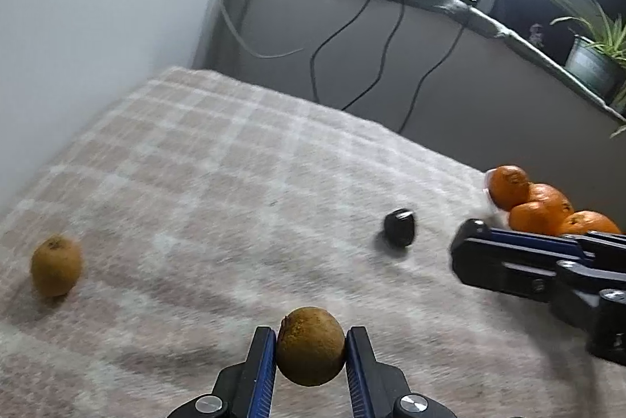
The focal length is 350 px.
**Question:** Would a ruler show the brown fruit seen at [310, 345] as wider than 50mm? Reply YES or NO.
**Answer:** NO

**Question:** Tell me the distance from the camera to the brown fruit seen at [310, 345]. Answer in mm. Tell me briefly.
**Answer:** The depth at the brown fruit seen at [310, 345] is 110mm.

